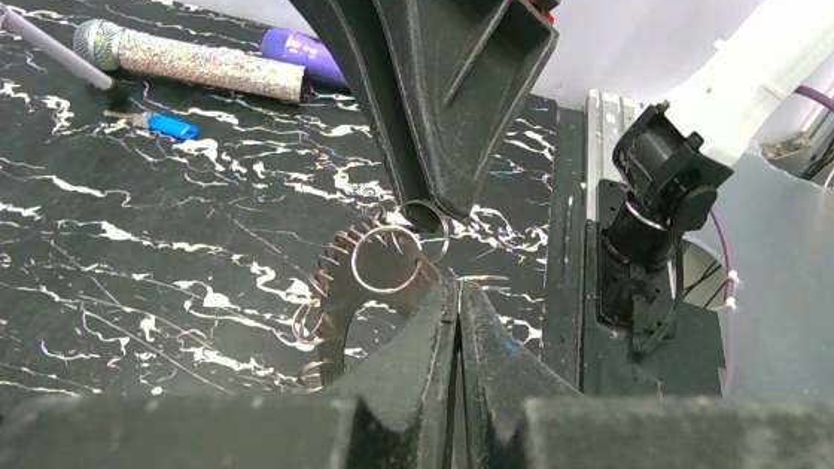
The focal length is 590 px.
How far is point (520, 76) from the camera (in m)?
0.212
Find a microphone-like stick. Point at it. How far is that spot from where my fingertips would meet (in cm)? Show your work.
Where the fingertips would meet: pixel (458, 295), depth ≈ 14.9 cm
Microphone-like stick: pixel (110, 46), depth ≈ 58.6 cm
Forward = object depth − fingertip depth = 58.6 − 14.9 = 43.7 cm
Right of the fingertips ≈ -35.8 cm
Down from the fingertips ≈ -19.8 cm
Straight-line distance = √(forward² + right² + down²) = √(43.7² + (-35.8)² + (-19.8)²) = 59.9 cm
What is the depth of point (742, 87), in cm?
43.7
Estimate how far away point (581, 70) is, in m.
0.770
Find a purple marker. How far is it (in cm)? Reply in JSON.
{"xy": [286, 46], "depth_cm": 64.1}
